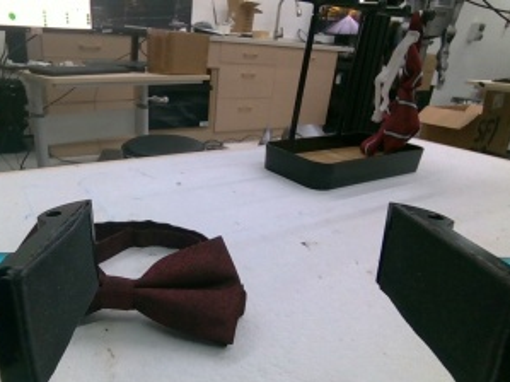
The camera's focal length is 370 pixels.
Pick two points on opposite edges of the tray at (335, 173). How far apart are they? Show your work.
Real size ≈ 19.9 cm
Edge pixels: (265, 166), (420, 155)
Size in pixels = √((420 - 265)² + (166 - 155)²) = 155 px
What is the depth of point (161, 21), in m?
1.829
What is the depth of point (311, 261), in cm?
25.7
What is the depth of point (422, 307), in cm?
8.3
